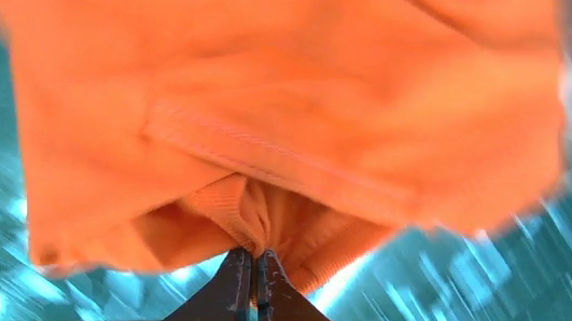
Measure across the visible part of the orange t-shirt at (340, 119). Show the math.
True size ≈ 21.0 cm
Endpoints: (18, 119), (566, 119)
Apparent size = 566 − 18 = 548 px
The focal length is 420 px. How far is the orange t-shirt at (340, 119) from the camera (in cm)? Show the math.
Distance from the camera = focal length × true size / apparent size = 420 × 21.0 / 548 = 16.1 cm
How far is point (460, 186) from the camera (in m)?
0.161
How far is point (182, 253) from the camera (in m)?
0.153
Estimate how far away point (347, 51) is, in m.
0.150
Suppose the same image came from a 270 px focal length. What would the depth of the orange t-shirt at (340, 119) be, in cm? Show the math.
Distance from the camera = focal length × true size / apparent size = 270 × 21.0 / 548 = 10.3 cm
